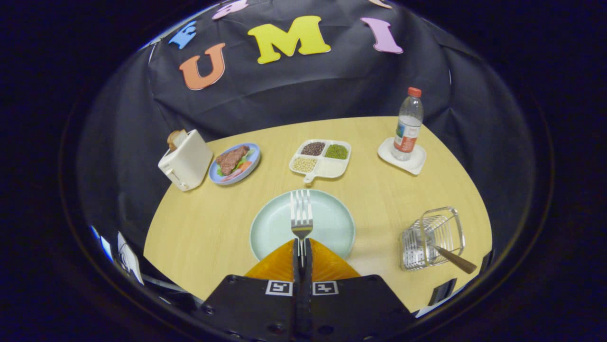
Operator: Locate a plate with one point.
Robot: (270, 228)
